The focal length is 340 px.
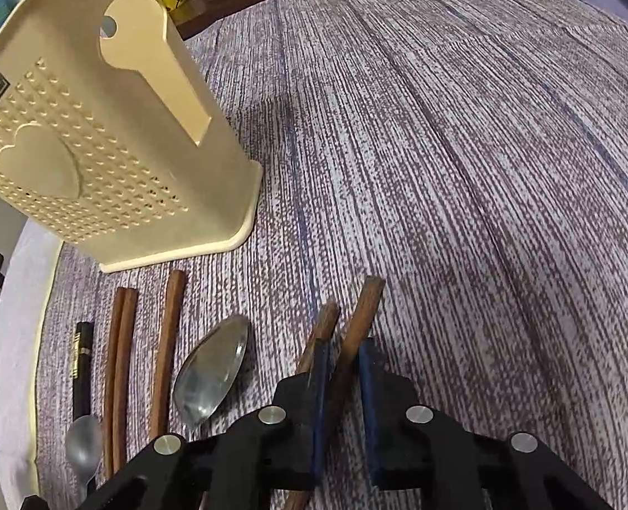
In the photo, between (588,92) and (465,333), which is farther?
(588,92)

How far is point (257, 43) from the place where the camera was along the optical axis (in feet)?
1.048

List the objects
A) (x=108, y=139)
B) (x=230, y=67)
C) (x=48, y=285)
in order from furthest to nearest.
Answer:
(x=230, y=67), (x=48, y=285), (x=108, y=139)

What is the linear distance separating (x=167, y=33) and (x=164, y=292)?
135mm

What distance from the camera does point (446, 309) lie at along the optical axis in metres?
0.124

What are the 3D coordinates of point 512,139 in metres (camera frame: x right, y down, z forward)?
(0.102, -0.061, 0.150)

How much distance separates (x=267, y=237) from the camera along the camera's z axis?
0.174 metres

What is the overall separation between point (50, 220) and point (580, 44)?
1.288 feet

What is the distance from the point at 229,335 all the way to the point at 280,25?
0.349 m

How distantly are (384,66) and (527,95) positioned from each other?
103 mm

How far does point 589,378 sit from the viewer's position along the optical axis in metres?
0.088

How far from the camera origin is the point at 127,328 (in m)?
0.177

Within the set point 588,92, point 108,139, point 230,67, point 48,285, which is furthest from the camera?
point 230,67

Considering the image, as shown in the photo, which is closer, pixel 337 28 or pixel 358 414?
pixel 358 414

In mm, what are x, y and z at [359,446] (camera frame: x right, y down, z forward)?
(15, 70, 111)

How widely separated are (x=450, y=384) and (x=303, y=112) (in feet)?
0.614

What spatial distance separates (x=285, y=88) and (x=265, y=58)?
0.079 metres

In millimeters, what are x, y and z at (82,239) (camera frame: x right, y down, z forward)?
(-148, -10, 182)

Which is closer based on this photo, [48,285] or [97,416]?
[97,416]

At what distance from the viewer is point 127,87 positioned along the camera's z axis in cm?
9.9

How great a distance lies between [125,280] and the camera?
0.202m

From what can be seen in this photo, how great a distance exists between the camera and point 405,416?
7.5 centimetres

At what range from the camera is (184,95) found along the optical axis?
135 mm
